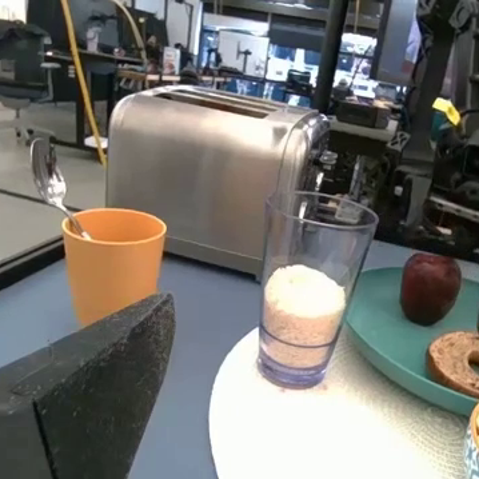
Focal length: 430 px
### Which direction, right or left, do you sweep the orange cup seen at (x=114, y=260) to get it farther from the gripper, as the camera sees it?
[a] left
[b] right
[a]

### Put a dot at the midpoint of the brown bagel and the orange cup: is the brown bagel to the dot's right or left?
[a] right
[b] left
[a]

### In pixel coordinates where y counts downward from the top row, which of the brown bagel or the orange cup has the smaller y value?
[a] the orange cup
[b] the brown bagel
[a]

### Where, right or left, would the brown bagel be in a left-right mirrored copy of the picture?
[a] right
[b] left
[b]

### Suppose the image is mirrored top-to-bottom; is the brown bagel then positioned lower in it than the orange cup?
[a] yes
[b] no
[b]

